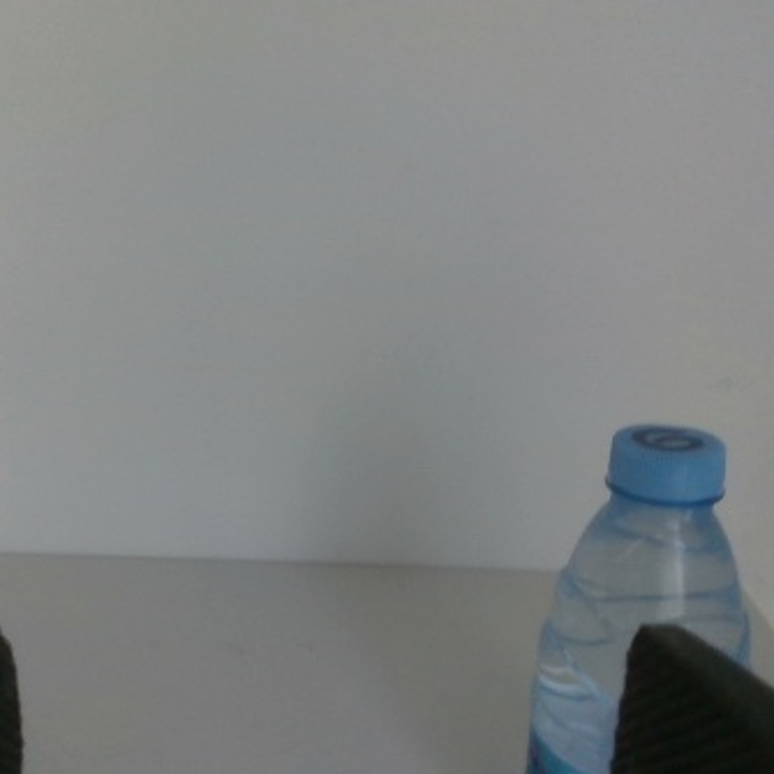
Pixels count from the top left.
In photo terms, if a rope tied to the blue cap near x=666, y=463 is pulled rightwards, does the blue cap near x=666, y=463 move toward the centre or away from the centre? Answer: Away from the centre
Pulling the blue-capped bottle near x=650, y=569 toward the side edge of the photo it's closest to: right or left? Answer: Right
With x increasing rightward, is the step dx from the image centre to the blue cap near x=666, y=463 positive? Answer: Yes
